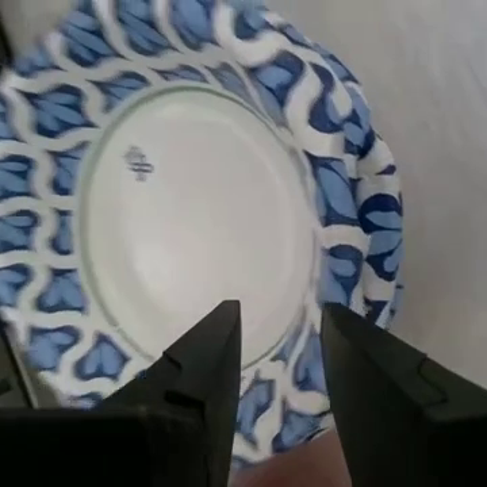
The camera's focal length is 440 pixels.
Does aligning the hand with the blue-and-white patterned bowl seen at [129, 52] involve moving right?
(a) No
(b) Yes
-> a
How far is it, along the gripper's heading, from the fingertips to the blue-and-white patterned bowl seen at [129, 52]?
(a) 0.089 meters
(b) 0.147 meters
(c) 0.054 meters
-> a
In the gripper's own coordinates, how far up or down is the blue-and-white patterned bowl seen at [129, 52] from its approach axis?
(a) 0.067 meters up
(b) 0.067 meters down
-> a
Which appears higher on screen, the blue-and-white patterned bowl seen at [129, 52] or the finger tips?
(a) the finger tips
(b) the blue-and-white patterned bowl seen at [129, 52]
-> b
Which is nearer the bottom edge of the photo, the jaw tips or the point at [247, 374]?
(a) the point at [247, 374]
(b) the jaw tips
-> a
